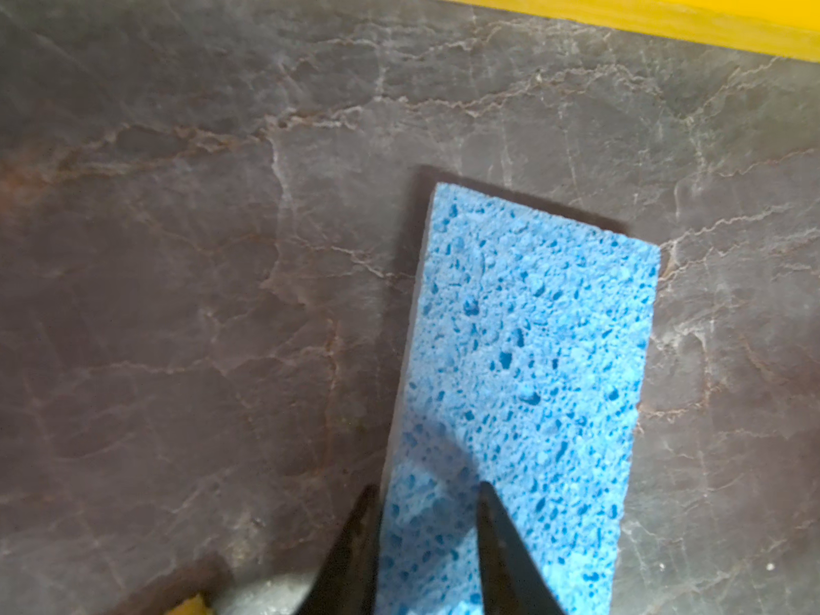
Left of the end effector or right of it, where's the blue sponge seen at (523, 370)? Right.
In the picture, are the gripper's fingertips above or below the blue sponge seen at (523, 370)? Below.
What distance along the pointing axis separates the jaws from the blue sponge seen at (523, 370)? Approx. 19 millimetres.
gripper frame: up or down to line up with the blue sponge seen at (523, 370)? Up.
